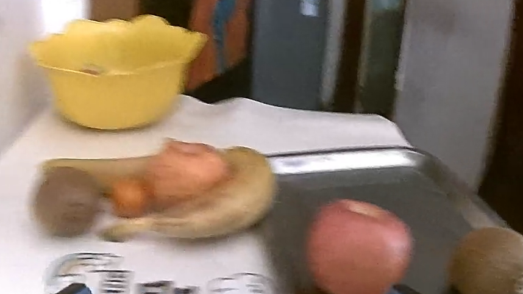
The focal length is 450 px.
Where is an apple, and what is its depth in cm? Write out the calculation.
Pixel: (357, 252)
Endpoints: (309, 228), (404, 274)
Apparent span = sqrt((404 - 309)^2 + (274 - 228)^2) = 106 px
True span: about 6.7 cm
Depth = focal length * true span / apparent span = 450 * 6.7 / 106 = 28.4 cm
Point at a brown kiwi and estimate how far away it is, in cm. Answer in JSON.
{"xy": [69, 194], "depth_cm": 31.8}
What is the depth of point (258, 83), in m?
2.00
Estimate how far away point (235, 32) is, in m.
1.37
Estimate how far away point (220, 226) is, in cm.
32.5
